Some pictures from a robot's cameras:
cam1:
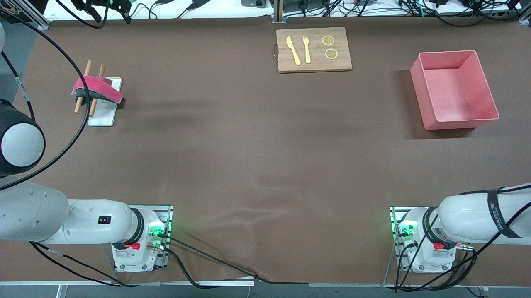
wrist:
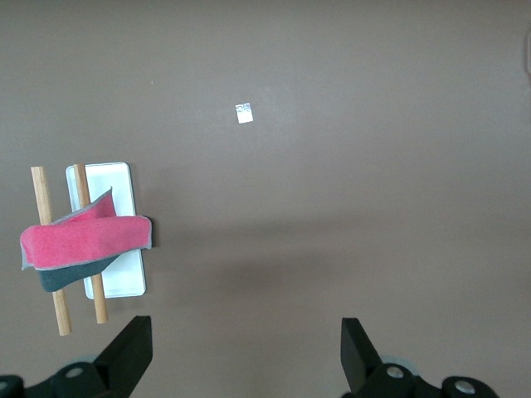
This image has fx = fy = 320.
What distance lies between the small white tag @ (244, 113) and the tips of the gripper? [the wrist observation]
43.5 cm
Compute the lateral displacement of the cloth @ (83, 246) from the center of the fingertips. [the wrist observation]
25.0 cm left
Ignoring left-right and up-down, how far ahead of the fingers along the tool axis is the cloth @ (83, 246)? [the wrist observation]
28.5 cm
